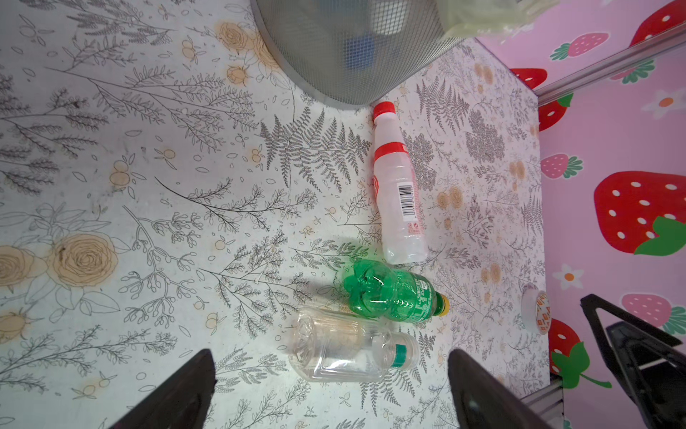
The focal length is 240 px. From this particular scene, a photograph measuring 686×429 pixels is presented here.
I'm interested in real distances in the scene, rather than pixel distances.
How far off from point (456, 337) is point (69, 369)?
1.583 ft

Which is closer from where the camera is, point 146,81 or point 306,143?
point 146,81

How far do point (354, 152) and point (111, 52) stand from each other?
0.256m

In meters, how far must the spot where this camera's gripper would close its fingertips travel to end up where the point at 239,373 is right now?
0.192

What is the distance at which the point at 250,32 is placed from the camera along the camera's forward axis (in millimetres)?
269

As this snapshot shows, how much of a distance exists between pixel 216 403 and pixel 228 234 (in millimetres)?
150

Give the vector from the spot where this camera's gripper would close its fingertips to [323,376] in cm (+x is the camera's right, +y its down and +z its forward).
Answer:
(-1.0, 9.7, 15.9)

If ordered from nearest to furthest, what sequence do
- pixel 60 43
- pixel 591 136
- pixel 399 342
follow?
pixel 60 43 → pixel 399 342 → pixel 591 136

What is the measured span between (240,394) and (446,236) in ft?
1.213

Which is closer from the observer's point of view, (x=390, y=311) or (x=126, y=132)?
(x=126, y=132)

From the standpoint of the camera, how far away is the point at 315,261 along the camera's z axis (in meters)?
0.290

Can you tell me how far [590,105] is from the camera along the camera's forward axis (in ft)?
2.046

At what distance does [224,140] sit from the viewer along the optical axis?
24.7cm

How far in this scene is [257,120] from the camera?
0.265 meters

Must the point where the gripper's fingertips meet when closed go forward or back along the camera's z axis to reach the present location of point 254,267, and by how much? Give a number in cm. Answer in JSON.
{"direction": "forward", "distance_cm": 15.9}

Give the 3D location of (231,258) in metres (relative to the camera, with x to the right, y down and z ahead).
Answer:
(-0.103, 0.031, 0.242)

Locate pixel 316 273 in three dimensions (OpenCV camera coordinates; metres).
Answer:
(-0.021, 0.054, 0.290)

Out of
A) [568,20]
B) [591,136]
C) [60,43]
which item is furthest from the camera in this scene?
[591,136]

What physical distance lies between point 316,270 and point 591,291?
28.53 inches

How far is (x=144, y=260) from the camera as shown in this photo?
207mm

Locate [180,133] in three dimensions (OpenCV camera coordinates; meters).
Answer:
(-0.144, -0.082, 0.227)

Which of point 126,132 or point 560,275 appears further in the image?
point 560,275

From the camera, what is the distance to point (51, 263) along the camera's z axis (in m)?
0.179

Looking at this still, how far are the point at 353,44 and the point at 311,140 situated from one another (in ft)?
0.349

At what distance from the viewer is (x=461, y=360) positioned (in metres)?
0.084

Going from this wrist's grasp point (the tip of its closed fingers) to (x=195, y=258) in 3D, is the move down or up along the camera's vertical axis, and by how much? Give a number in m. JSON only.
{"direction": "up", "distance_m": 0.022}

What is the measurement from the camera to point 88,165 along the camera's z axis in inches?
7.62
